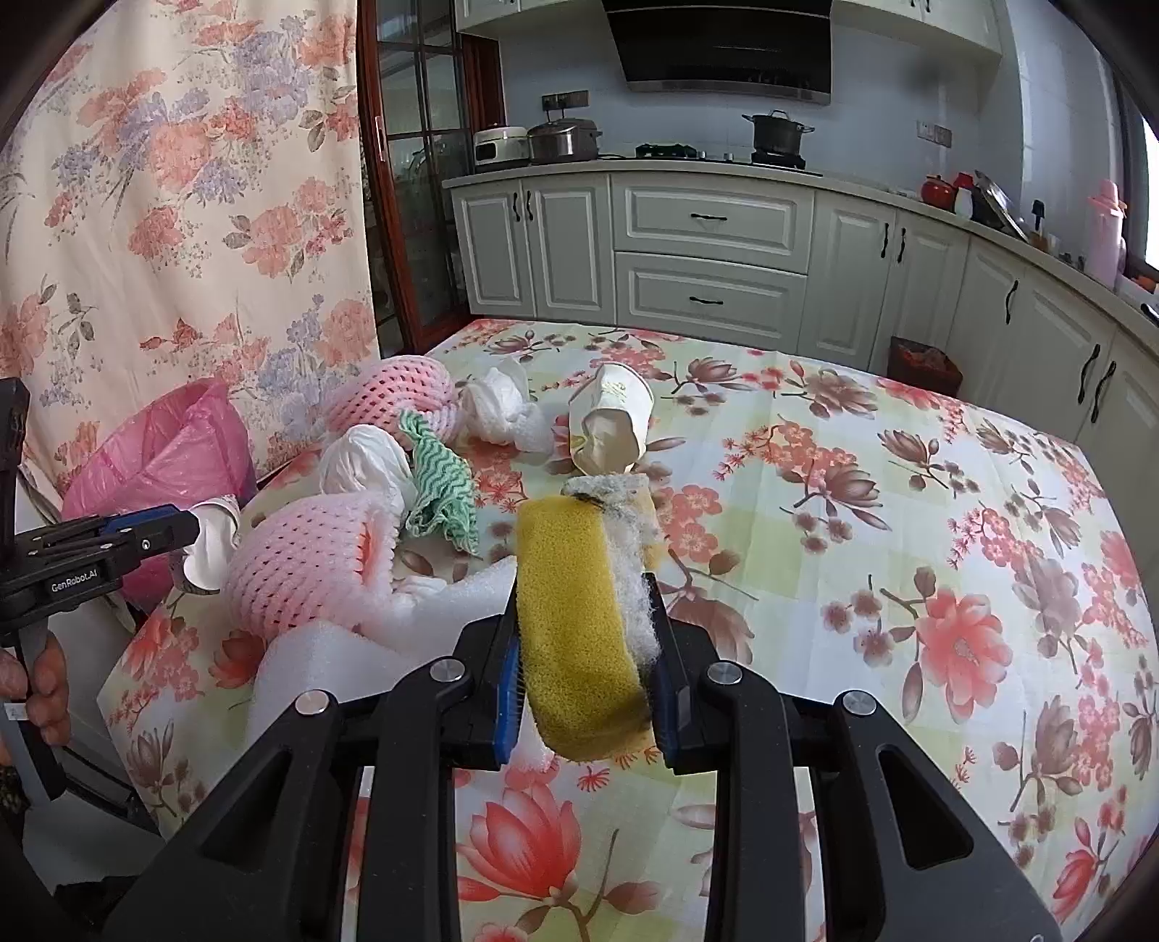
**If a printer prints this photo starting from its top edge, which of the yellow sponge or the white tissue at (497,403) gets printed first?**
the white tissue

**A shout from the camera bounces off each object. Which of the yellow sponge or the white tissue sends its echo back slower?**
the white tissue

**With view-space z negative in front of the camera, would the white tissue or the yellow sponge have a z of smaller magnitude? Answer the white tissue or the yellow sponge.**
the yellow sponge

